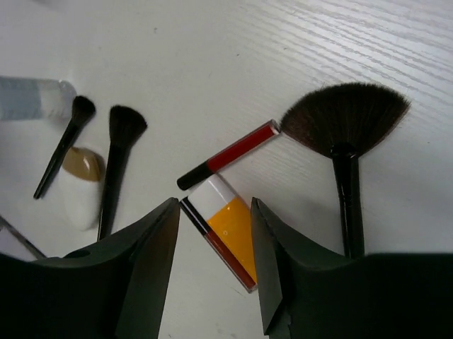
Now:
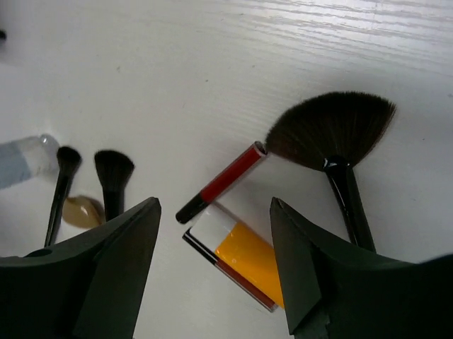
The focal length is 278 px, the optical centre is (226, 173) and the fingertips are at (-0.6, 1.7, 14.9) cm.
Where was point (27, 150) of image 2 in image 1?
[45, 90]
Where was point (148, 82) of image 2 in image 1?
[181, 47]
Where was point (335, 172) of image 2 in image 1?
[341, 161]
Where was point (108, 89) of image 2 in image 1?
[140, 47]
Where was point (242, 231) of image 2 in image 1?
[238, 205]
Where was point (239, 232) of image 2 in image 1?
[235, 206]
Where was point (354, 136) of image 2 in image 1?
[366, 125]
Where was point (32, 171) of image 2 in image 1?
[45, 111]
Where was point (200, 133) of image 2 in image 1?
[219, 103]
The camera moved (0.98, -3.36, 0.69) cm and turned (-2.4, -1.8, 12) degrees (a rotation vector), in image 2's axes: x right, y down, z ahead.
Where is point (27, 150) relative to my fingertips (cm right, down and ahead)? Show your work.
In image 1: (45, 90)
Lens distortion: small
Without the rotation = (45, 90) rotated by (2.4, 1.8, -12) degrees = (41, 117)
Disparity in y = 117 - 150 = -33 px
Pixels from centre = 117 - 173 = -56 px
Depth = (focal length * move down - pixels from centre * move ahead) / disparity = (278 * (-3.36) - (-56) * 0.69) / (-33) = (-934.08 - (-38.64)) / (-33) = -895.44 / (-33) = 27.1 cm
Right of the camera ~ -19.7 cm
Down from the camera ~ -2.3 cm
Offset = (right, down, depth) - fingertips = (-19.7, -2.3, 27.1) - (-0.6, 1.7, 14.9) = (-19.1, -4.0, 12.2) cm
Would the fingertips close on that exact spot? no
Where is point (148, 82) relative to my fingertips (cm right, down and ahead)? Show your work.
In image 1: (181, 47)
Lens distortion: small
Without the rotation = (181, 47) rotated by (2.4, 1.8, -12) degrees = (162, 45)
Disparity in y = 45 - 82 = -37 px
Pixels from centre = 45 - 173 = -128 px
Depth = (focal length * move down - pixels from centre * move ahead) / disparity = (278 * (-3.36) - (-128) * 0.69) / (-37) = (-934.08 - (-88.32)) / (-37) = -845.76 / (-37) = 22.9 cm
Right of the camera = (x - centre x) * depth / focal length = (148 - 226) * 22.9 / 278 = -6.4 cm
Down from the camera = (y - centre y) * depth / focal length = (82 - 173) * 22.9 / 278 = -7.5 cm
Offset = (right, down, depth) - fingertips = (-6.4, -7.5, 22.9) - (-0.6, 1.7, 14.9) = (-5.8, -9.2, 8.0) cm
Would the fingertips close on that exact spot? no
